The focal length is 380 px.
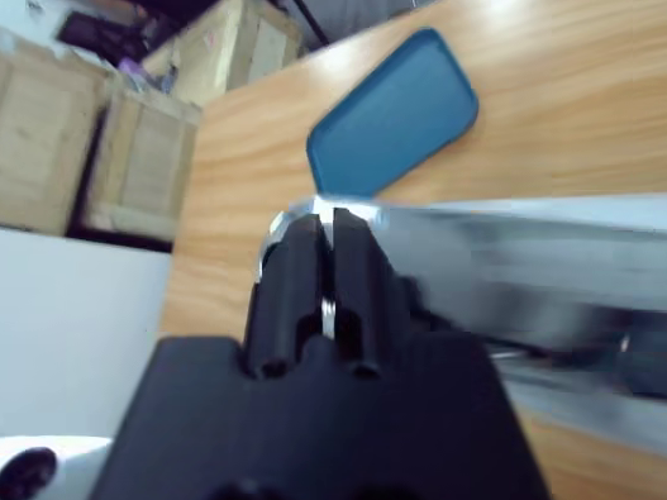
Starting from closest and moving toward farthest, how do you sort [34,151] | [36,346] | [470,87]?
[470,87], [36,346], [34,151]

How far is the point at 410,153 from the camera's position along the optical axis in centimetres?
46.6

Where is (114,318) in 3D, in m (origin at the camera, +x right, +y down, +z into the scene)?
(-0.490, 0.153, 0.825)

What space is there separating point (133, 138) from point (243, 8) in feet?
1.866

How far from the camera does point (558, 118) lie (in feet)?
1.195

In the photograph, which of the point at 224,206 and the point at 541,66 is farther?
the point at 224,206

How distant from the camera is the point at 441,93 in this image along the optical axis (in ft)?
1.490

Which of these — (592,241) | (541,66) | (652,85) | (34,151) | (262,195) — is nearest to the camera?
(592,241)

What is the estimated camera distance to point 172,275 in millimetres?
858

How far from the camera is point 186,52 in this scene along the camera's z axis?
4.728ft

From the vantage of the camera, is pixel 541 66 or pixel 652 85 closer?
pixel 652 85

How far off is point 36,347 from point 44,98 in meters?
0.608

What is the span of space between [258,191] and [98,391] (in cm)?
58.3

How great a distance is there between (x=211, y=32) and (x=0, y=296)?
1.074 meters

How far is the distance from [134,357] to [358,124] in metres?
0.733

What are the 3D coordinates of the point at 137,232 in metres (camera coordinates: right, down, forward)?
(-0.532, -0.048, 0.999)

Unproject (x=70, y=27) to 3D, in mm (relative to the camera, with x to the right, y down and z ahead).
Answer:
(-1495, -1267, 2047)

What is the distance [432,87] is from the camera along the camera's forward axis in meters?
0.463

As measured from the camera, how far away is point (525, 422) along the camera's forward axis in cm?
33.6

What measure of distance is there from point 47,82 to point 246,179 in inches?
25.17

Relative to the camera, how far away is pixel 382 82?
51.8 cm

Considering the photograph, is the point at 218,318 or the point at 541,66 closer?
the point at 541,66

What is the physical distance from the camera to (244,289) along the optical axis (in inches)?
25.77
